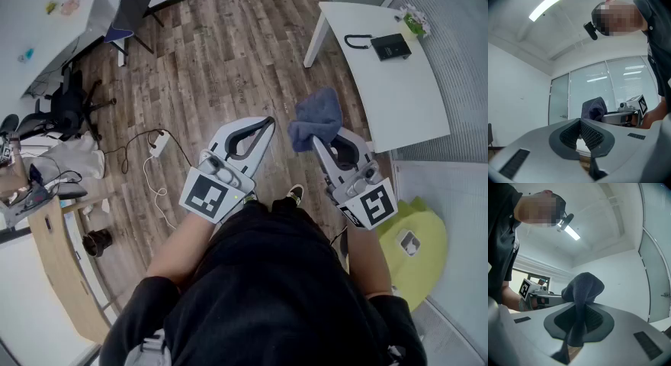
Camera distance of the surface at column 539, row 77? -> 1.63 m.
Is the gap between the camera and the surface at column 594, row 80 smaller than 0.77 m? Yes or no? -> No.
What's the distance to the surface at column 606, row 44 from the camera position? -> 1.33 m.
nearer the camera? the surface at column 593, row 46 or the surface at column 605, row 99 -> The surface at column 605, row 99.
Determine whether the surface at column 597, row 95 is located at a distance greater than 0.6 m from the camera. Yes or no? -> Yes.
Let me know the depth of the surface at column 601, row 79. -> 1.19 m.
